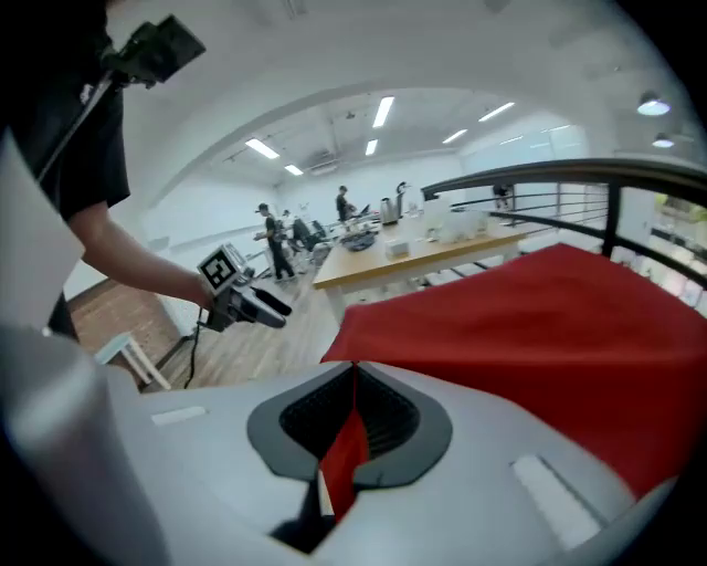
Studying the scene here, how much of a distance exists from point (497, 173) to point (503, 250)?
0.478 metres

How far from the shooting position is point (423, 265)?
52.3 centimetres

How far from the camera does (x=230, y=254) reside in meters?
0.258

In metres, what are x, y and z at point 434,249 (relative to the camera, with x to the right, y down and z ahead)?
(0.268, -0.106, 0.536)

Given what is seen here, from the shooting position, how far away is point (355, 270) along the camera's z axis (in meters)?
0.553

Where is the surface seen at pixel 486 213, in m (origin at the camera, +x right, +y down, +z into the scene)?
(0.494, -0.252, 0.514)

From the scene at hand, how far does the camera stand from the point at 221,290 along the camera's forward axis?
252mm

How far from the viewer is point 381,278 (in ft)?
1.792

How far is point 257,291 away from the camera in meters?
0.341

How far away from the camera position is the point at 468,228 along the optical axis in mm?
531

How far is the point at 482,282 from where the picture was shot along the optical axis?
262 millimetres

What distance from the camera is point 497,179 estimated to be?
0.627m

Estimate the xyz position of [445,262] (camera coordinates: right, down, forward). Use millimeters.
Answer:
(300, -60, 520)
